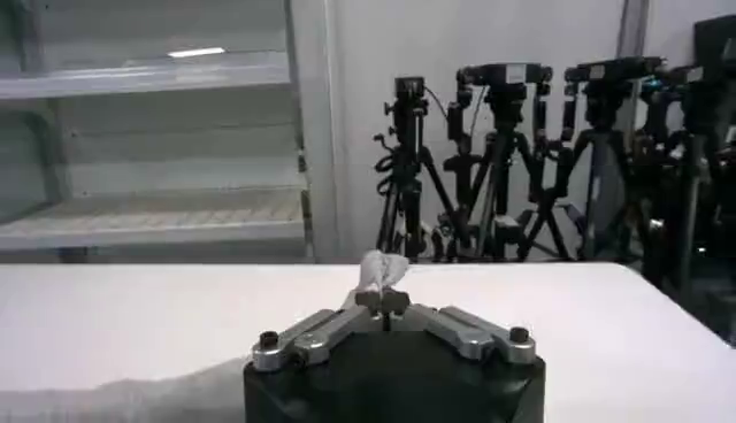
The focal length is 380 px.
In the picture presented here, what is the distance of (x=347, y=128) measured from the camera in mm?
1383

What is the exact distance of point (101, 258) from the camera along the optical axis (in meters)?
1.323

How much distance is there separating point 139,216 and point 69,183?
18.55 inches

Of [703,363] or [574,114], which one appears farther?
[574,114]

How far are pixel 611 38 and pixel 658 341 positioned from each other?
4.637 ft

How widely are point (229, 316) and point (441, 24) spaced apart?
1.282 meters

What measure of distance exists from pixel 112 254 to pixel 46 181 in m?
0.312

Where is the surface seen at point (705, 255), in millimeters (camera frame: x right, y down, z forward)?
(878, 97, 994)

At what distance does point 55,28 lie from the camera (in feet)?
3.927

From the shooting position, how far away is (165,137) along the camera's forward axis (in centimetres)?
125.2

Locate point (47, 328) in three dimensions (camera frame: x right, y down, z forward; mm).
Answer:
(-366, 123, 425)

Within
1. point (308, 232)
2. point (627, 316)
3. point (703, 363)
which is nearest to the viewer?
point (703, 363)

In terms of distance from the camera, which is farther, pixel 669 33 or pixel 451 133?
pixel 669 33

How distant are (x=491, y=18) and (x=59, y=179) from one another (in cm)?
160.0

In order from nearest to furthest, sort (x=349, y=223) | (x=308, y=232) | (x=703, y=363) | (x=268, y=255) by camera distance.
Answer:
(x=703, y=363), (x=308, y=232), (x=268, y=255), (x=349, y=223)

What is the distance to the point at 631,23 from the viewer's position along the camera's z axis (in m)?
1.340

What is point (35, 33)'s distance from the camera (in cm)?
119.8

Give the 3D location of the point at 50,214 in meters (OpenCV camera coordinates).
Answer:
(-0.978, -0.014, 1.142)

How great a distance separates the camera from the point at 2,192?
1.103 metres

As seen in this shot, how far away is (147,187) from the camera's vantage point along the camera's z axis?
4.271 feet

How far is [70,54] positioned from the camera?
1.216 metres

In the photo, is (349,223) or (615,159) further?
(349,223)

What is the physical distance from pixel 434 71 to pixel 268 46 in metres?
0.582
